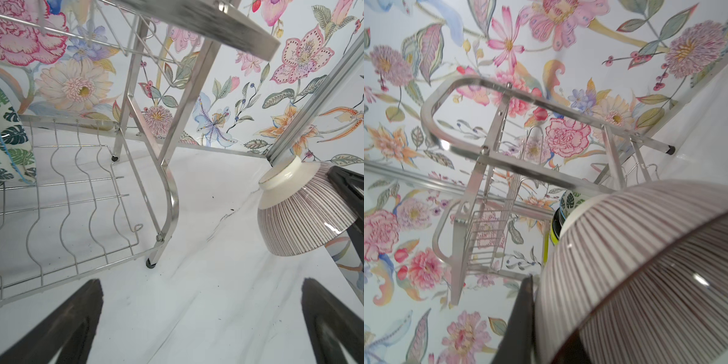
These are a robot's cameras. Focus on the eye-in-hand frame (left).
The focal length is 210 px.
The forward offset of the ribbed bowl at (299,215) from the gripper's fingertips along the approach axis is 84mm.
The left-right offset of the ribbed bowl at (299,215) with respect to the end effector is 87mm right.
